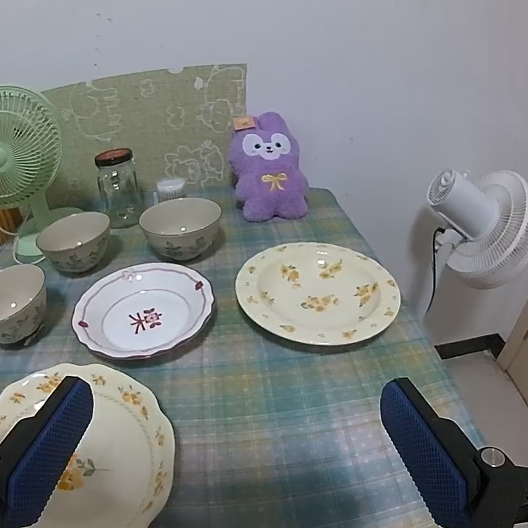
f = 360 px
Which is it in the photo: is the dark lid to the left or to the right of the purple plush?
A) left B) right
A
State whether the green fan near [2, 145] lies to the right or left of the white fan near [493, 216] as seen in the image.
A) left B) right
A
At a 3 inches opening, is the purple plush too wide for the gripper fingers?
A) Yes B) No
A
